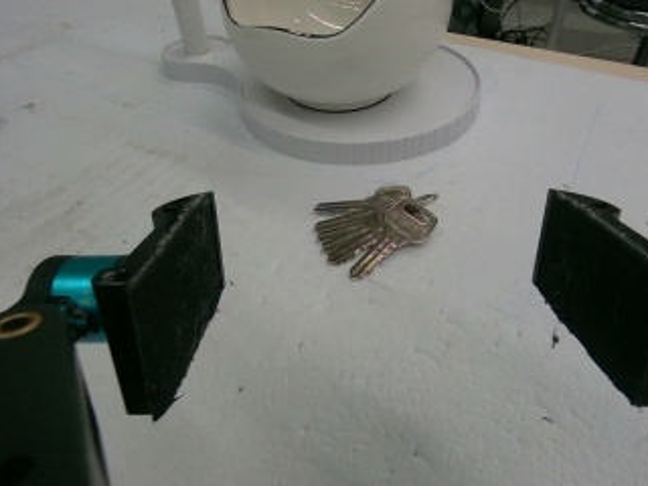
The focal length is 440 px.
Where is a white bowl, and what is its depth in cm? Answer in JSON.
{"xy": [333, 51], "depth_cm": 22.2}
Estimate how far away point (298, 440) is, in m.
0.148
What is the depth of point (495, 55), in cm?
35.7
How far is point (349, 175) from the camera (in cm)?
25.0
